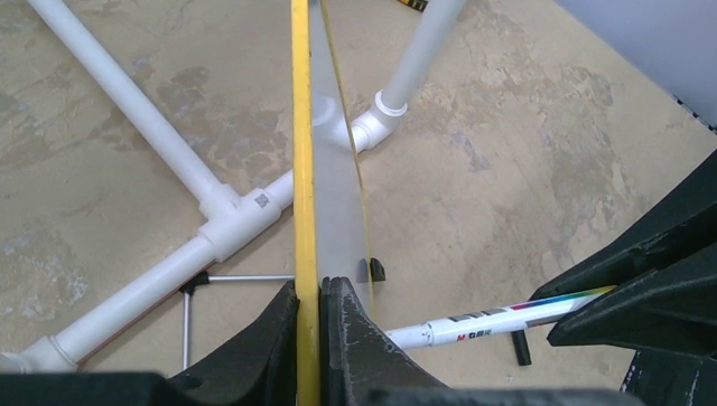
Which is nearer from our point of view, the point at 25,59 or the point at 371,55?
the point at 25,59

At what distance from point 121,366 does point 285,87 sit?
305 mm

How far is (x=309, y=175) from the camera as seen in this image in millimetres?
141

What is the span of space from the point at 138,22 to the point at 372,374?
0.51 m

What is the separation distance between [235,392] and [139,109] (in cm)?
40.2

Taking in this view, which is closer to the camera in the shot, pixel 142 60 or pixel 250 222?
pixel 250 222

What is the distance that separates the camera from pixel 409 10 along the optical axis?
24.26 inches

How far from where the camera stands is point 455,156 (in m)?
0.53

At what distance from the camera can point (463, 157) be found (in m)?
0.54

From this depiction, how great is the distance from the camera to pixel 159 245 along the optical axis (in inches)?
15.51

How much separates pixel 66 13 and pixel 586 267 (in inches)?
18.68

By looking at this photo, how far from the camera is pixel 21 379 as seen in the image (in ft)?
0.11

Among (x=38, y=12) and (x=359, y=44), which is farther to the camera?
(x=359, y=44)

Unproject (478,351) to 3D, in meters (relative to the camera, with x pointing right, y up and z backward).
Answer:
(0.109, -0.136, -0.440)

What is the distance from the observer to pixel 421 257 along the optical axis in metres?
0.47

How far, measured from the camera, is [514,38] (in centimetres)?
65.7

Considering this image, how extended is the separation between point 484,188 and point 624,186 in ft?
0.66

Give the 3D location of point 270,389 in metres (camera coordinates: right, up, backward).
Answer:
(-0.015, -0.032, -0.082)

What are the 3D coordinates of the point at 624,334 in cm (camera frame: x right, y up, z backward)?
(11.6, -5.8, -21.2)

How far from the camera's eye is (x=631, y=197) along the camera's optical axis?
591 mm

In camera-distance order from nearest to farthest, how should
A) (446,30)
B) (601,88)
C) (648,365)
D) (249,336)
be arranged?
(249,336)
(446,30)
(648,365)
(601,88)

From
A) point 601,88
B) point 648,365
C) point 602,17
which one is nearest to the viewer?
point 648,365

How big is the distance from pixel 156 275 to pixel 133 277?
0.03 m
